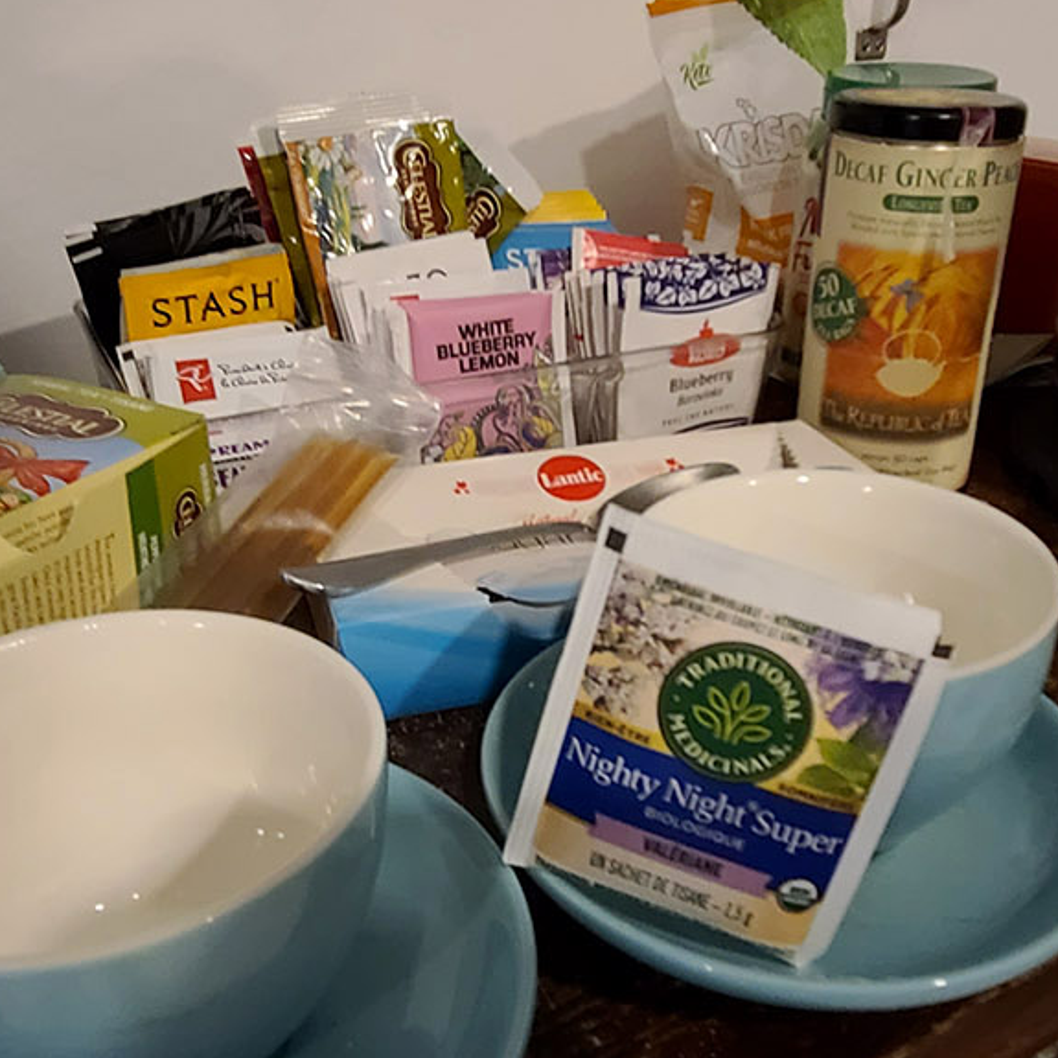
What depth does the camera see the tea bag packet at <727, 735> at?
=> about 30.3 cm
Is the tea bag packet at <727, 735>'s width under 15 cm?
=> yes
